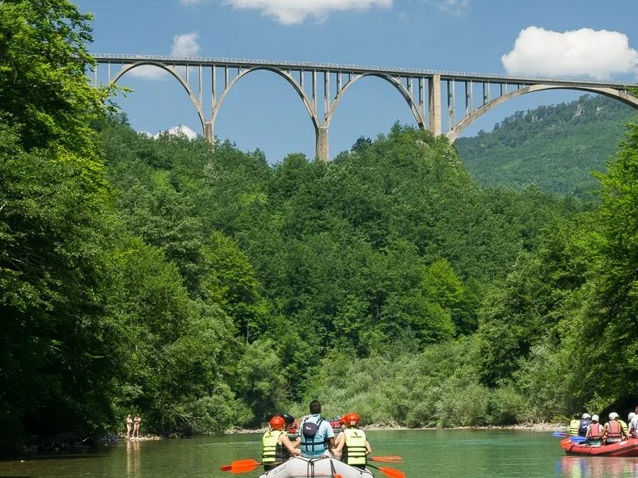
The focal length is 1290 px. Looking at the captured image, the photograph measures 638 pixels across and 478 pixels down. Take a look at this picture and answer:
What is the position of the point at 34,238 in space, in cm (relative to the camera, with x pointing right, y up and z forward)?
(-733, 1, 3363)

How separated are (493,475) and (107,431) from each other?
27143 mm

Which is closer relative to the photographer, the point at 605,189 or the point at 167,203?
the point at 605,189

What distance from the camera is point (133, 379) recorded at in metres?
55.3

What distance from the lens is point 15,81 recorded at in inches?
1459

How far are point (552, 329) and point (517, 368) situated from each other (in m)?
4.72

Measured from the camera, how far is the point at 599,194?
5924cm

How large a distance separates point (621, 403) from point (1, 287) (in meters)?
32.0

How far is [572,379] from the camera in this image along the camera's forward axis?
188 ft

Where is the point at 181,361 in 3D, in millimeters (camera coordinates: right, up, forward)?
(-6644, -5931, 62789)

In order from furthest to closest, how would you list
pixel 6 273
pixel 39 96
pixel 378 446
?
pixel 378 446, pixel 39 96, pixel 6 273

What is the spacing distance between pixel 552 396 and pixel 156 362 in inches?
822

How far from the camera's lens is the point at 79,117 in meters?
41.5

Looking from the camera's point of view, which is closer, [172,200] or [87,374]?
[87,374]

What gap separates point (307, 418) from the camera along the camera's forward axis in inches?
995

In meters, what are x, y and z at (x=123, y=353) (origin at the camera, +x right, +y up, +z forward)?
(-6.79, -3.98, 45.17)

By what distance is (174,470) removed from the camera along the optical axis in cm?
3429

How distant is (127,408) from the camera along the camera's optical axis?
180 ft

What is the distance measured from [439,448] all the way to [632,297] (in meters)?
10.6

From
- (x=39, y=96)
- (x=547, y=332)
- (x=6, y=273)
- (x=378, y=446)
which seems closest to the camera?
(x=6, y=273)

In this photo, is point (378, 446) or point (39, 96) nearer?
point (39, 96)

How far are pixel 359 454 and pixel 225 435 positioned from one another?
46529mm

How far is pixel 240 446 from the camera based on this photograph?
52.4m
